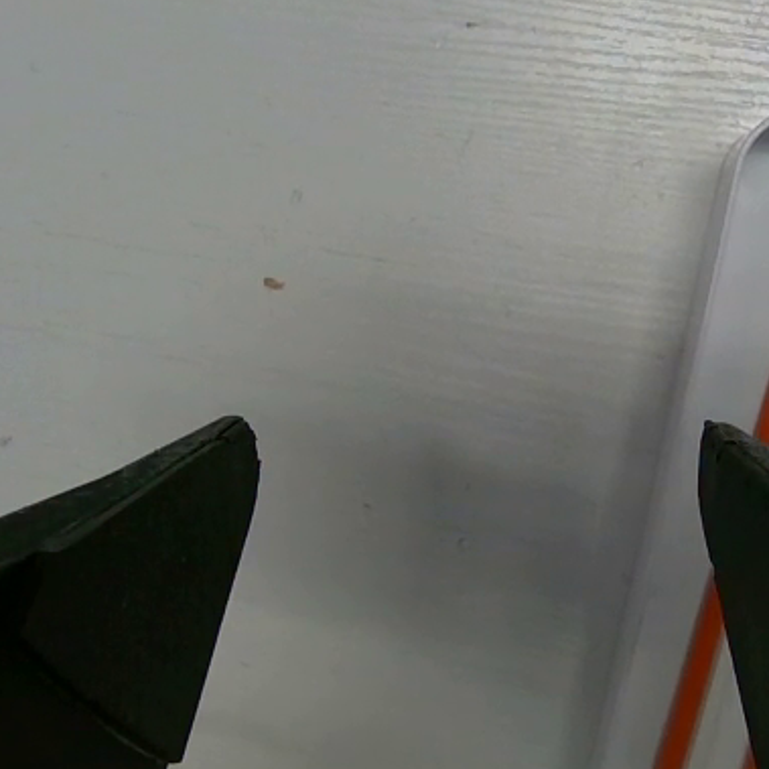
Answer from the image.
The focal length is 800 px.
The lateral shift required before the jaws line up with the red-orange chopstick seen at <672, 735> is 2.4 in right.
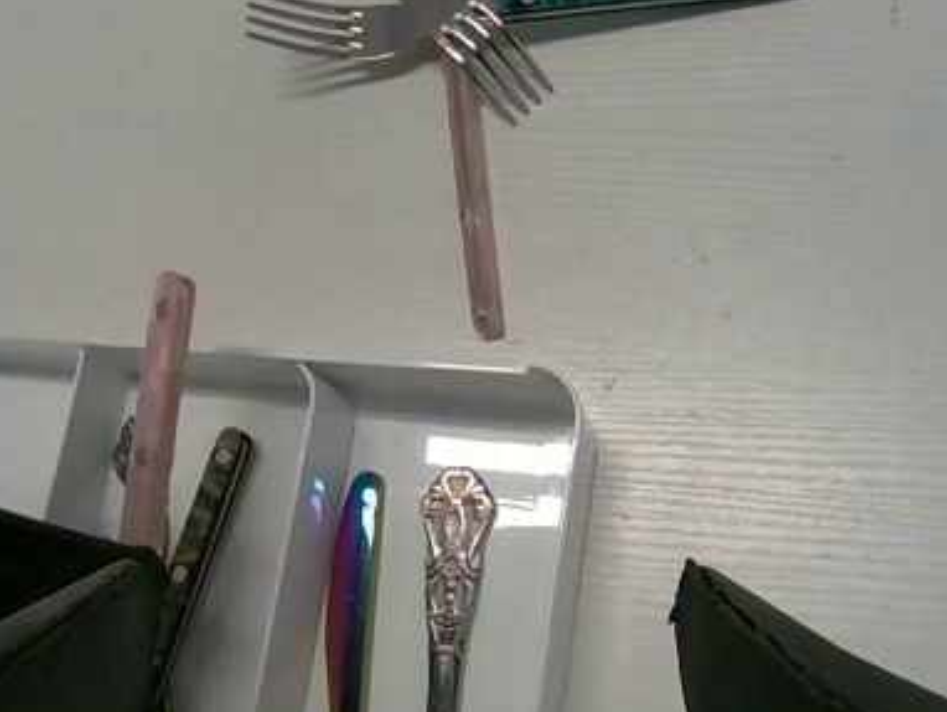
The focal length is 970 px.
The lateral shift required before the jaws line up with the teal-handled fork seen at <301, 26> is 2.5 in left.
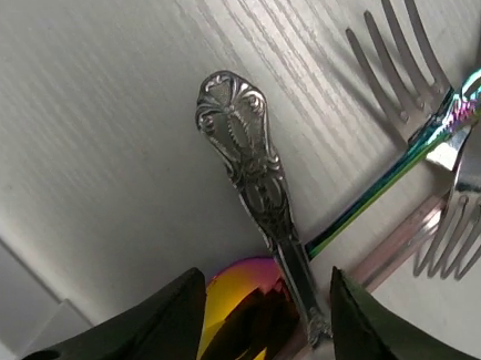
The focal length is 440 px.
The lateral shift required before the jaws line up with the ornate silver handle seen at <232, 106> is 0.5 in left.
